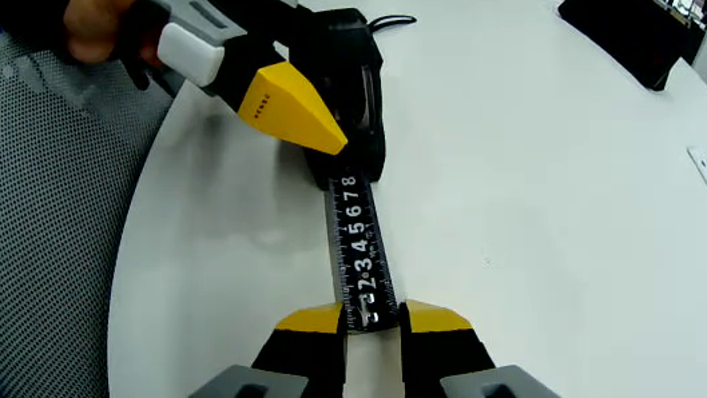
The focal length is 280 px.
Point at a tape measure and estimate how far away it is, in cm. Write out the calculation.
Position in the image: (364, 283)
Endpoints: (332, 258), (383, 246)
Apparent span = sqrt((383 - 332)**2 + (258 - 246)**2) = 52 px
Real span ~ 2.4 cm
Depth = focal length * real span / apparent span = 280 * 2.4 / 52 = 12.9 cm
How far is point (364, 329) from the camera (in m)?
0.108
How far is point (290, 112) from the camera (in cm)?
11.2
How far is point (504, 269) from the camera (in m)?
0.132
